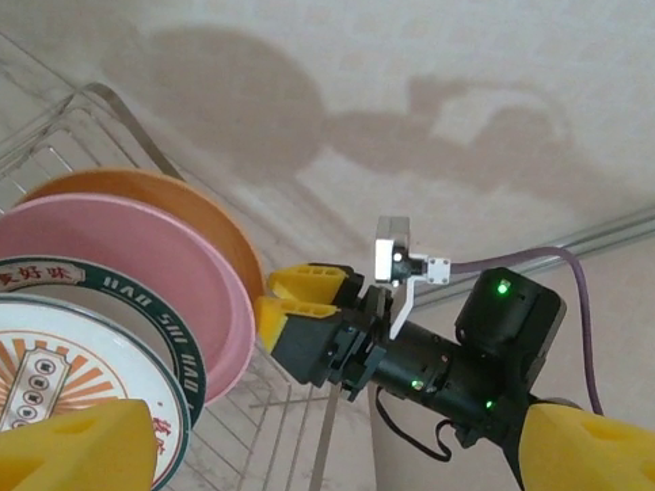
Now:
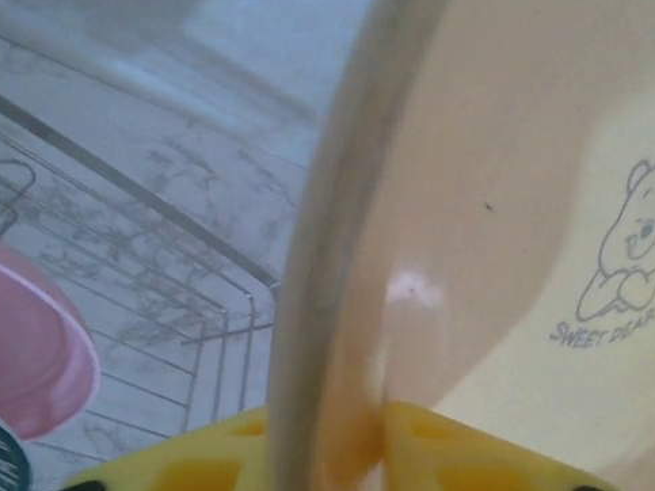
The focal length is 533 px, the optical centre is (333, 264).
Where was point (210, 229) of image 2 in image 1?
hidden
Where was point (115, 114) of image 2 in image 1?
hidden
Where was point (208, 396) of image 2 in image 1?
[262, 448]
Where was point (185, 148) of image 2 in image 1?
[271, 258]
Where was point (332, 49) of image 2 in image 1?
[395, 203]
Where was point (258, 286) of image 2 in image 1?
hidden
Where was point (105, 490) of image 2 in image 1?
on the gripper
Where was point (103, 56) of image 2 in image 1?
[236, 184]
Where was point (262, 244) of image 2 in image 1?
hidden
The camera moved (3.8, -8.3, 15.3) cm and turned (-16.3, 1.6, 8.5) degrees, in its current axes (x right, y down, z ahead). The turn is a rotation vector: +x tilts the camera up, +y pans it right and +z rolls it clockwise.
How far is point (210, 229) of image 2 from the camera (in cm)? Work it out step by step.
In image 1: hidden, so can't triangulate
Depth by eye ≈ 59.4 cm
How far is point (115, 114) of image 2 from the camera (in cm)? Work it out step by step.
In image 1: hidden, so can't triangulate
Depth by eye ≈ 53.1 cm
